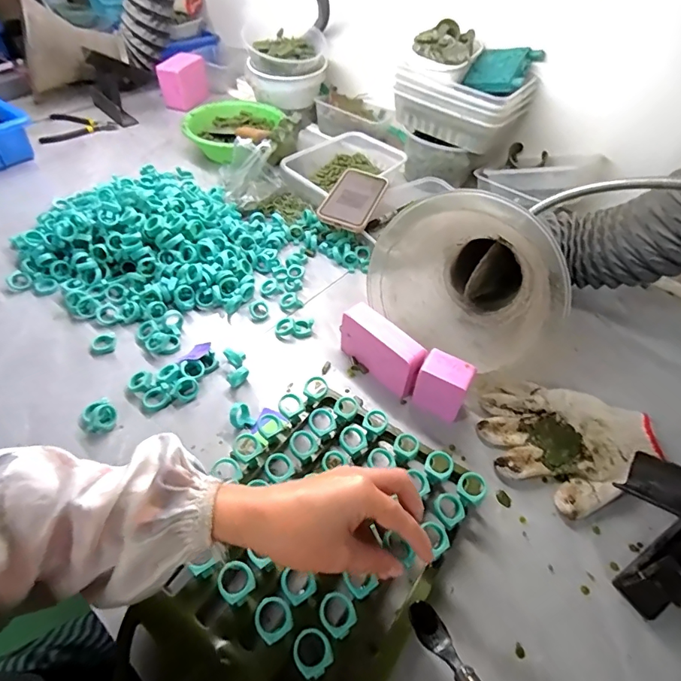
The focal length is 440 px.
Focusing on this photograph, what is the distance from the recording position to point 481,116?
2.360 ft

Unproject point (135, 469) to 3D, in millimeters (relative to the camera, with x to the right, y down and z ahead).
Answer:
(-140, 88, 301)

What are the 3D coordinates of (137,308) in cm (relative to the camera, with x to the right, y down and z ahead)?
(-27.5, -4.3, 59.3)

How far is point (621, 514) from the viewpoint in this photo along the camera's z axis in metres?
0.456

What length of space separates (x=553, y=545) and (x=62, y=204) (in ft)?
2.793

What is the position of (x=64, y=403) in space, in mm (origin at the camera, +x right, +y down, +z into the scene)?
(-315, 71, 500)

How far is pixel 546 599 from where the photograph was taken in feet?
1.325

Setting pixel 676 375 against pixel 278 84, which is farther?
pixel 278 84

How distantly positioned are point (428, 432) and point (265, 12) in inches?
49.32

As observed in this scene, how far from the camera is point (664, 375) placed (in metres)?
0.605

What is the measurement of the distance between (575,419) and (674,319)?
0.976ft

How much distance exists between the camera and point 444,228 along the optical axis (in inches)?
20.44

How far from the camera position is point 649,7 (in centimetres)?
66.0

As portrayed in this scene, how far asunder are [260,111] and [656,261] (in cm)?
77.8

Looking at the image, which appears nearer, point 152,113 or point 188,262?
point 188,262

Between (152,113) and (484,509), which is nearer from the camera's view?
(484,509)

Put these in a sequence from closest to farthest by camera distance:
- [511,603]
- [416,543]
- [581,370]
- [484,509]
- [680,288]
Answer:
1. [416,543]
2. [511,603]
3. [484,509]
4. [581,370]
5. [680,288]

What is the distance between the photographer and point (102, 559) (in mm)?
288

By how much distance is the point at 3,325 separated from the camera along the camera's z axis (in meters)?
0.577

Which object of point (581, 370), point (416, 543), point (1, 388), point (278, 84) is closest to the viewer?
point (416, 543)

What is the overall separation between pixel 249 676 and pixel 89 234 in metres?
0.591

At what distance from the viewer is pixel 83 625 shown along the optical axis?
49.3cm

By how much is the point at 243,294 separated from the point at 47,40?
31.76 inches
